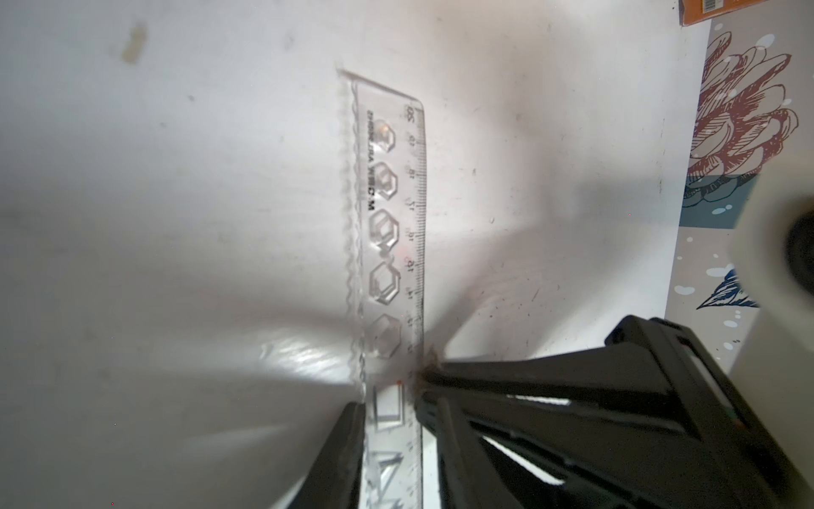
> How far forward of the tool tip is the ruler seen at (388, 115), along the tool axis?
The ruler seen at (388, 115) is 3.3 centimetres ahead.
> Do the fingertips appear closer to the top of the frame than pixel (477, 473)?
Yes.
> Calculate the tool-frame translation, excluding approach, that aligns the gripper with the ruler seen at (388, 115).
The gripper should go 0.4 centimetres left and 8.3 centimetres up.
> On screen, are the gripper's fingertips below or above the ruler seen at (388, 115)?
In the 2D image, the gripper's fingertips are below the ruler seen at (388, 115).
